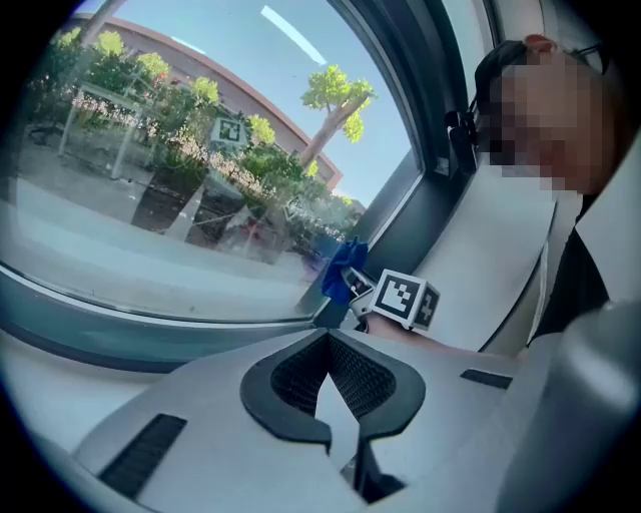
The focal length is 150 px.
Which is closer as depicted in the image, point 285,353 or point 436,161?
point 285,353

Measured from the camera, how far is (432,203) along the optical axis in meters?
0.324

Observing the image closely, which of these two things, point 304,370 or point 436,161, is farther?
point 436,161

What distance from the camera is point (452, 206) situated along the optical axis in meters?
0.299

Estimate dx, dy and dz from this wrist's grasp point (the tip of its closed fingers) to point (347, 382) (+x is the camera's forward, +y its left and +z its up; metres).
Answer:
(-0.030, -0.007, -0.028)

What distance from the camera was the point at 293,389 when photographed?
6.7 centimetres

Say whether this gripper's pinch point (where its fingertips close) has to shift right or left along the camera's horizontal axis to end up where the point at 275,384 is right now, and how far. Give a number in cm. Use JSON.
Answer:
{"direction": "left", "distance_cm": 3.0}

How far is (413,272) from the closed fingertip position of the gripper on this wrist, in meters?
0.311

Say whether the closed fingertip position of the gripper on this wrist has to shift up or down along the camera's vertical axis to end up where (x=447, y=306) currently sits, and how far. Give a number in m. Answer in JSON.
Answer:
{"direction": "down", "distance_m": 0.062}

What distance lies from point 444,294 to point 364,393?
334 mm

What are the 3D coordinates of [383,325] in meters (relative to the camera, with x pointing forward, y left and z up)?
(0.207, -0.089, -0.105)

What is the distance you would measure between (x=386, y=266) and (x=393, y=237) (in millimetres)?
74

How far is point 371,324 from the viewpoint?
217mm

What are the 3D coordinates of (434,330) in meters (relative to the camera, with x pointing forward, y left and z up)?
(0.282, -0.253, -0.173)

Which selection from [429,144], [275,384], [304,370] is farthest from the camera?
[429,144]

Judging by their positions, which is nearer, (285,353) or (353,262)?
(285,353)

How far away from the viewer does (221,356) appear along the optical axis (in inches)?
2.42

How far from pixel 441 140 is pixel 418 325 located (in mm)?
370

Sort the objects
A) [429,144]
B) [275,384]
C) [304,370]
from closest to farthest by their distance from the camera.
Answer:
[275,384] < [304,370] < [429,144]

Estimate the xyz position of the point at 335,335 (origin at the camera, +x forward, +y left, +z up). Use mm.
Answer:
(94, -7, -53)

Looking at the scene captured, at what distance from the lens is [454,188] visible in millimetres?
295

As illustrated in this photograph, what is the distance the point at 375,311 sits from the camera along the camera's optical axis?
0.209 meters

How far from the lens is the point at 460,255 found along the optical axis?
0.280m

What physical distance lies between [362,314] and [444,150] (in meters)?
0.395

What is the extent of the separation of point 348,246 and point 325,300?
0.278 m

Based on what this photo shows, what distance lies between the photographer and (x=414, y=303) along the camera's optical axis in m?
0.176

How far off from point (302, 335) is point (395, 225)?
35.7 centimetres
